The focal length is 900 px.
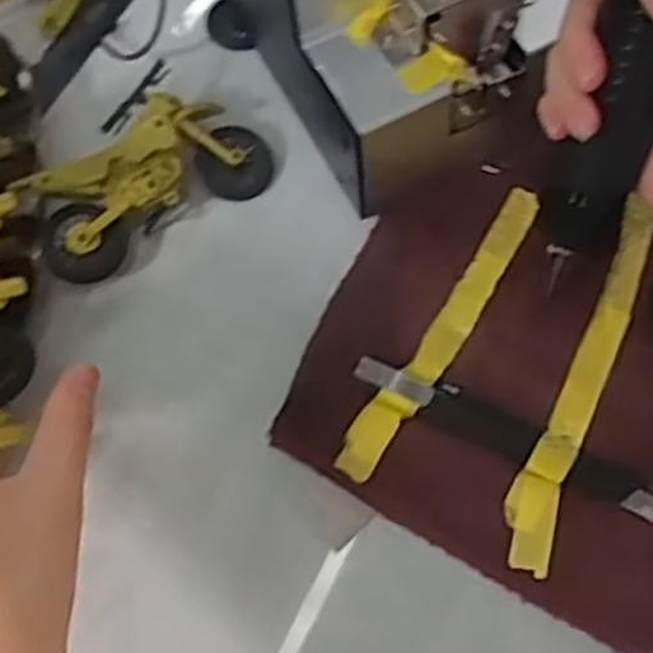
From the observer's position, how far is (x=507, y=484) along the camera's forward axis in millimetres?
383

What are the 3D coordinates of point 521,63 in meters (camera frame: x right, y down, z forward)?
(0.086, -0.116, 0.382)

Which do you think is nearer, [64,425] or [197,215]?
[64,425]

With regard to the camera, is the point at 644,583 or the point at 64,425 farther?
the point at 644,583

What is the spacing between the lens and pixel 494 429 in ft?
1.286

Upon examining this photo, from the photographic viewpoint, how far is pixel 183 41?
48.8cm

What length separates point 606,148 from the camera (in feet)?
1.125

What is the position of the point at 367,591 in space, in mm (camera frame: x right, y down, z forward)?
(17, 109, 385)

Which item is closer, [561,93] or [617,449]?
[561,93]

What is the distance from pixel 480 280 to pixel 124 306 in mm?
171

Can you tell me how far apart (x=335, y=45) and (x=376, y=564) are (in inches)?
8.76

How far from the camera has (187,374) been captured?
0.426 meters

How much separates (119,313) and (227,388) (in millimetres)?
65

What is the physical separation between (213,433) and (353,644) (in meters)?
0.108

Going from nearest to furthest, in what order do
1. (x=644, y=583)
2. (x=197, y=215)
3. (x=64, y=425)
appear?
(x=64, y=425) → (x=644, y=583) → (x=197, y=215)

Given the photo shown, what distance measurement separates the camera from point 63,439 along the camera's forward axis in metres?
0.320

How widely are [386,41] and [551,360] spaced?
0.523 feet

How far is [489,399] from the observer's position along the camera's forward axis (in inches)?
15.67

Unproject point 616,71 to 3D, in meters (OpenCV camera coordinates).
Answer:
(0.110, -0.096, 0.327)

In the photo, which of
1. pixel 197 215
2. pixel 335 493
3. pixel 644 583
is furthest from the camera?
pixel 197 215

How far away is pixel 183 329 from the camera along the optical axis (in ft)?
1.417

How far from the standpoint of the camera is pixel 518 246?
0.422m

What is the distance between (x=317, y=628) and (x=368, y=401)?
9.4cm
